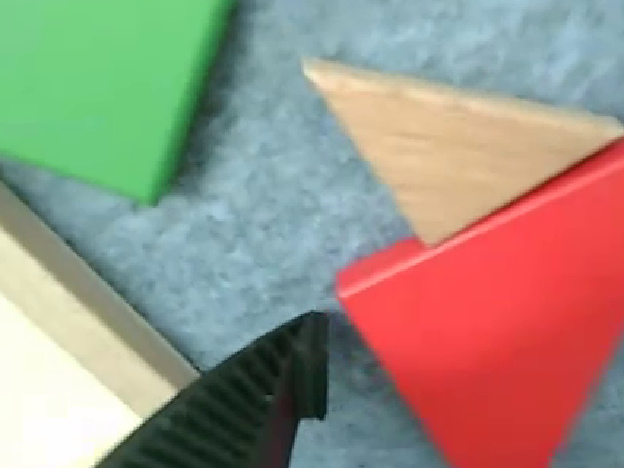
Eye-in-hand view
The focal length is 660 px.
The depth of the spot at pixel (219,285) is 122 mm.
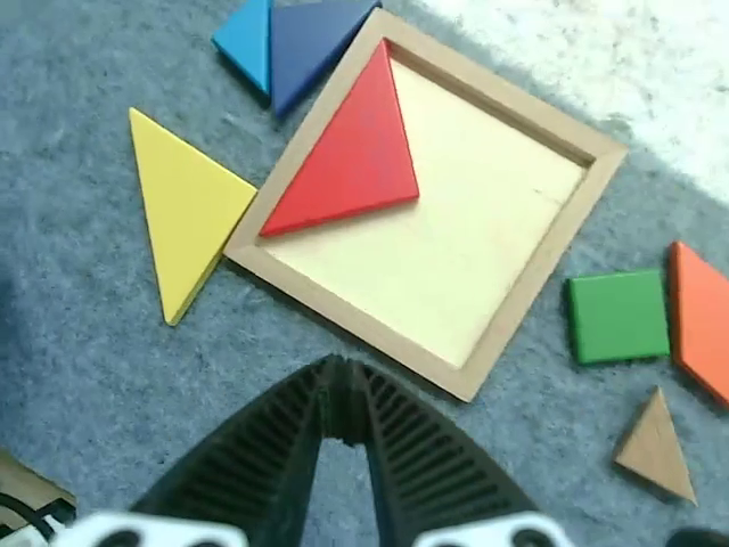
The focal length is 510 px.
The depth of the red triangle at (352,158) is 221 mm.
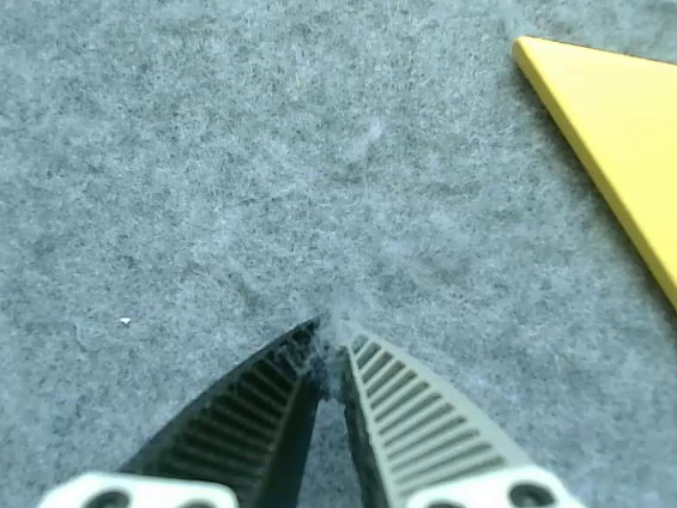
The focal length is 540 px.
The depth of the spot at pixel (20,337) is 160 mm.
